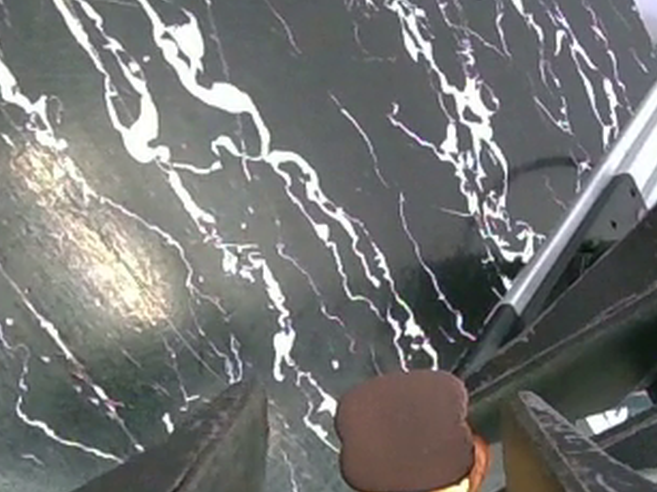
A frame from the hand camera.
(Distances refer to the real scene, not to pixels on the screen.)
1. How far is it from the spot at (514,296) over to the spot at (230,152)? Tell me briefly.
Best guess: 19.6 cm.
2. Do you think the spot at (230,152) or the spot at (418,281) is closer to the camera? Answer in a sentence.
I'd say the spot at (230,152).
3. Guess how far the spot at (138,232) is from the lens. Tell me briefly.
Roughly 31.7 cm from the viewpoint.
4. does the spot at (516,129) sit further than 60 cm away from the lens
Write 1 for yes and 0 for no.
0
